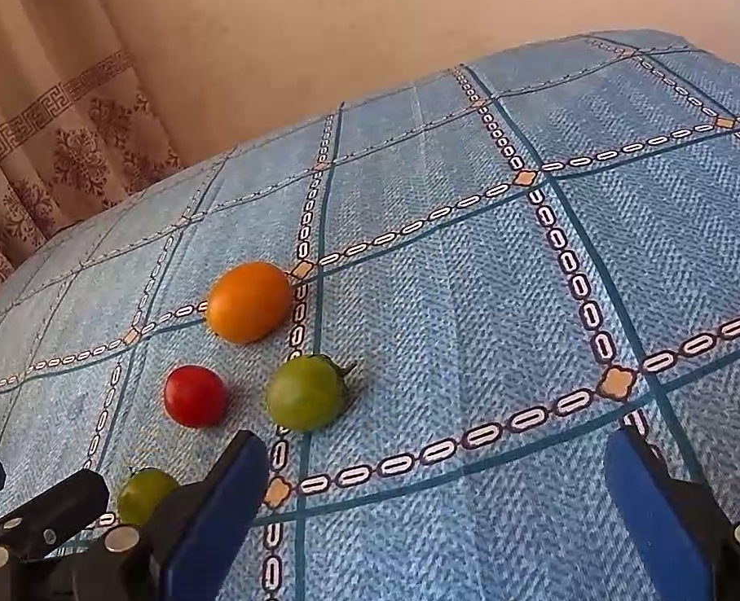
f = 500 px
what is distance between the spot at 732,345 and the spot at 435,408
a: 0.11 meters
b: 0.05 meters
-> a
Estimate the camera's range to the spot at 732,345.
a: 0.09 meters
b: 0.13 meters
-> b
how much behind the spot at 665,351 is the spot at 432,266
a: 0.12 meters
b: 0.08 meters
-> b
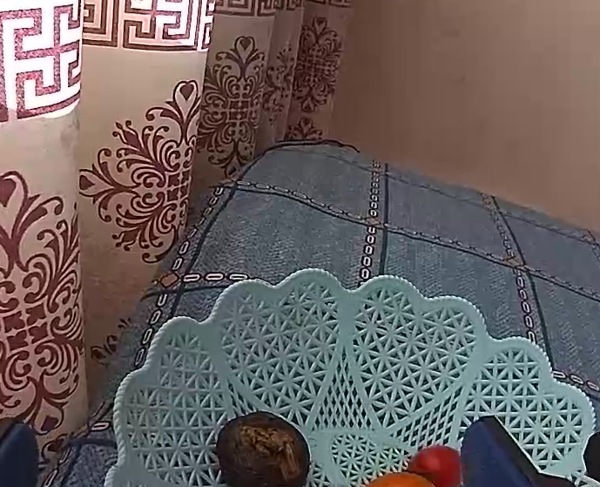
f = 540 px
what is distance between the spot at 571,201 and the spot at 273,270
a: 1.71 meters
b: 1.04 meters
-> b
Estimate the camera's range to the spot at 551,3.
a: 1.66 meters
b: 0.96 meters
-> b
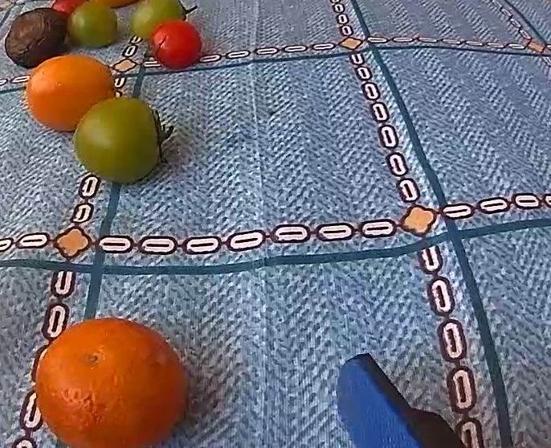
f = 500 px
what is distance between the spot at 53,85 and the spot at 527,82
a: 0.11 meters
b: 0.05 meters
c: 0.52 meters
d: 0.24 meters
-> d
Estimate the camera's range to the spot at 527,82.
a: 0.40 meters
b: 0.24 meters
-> b
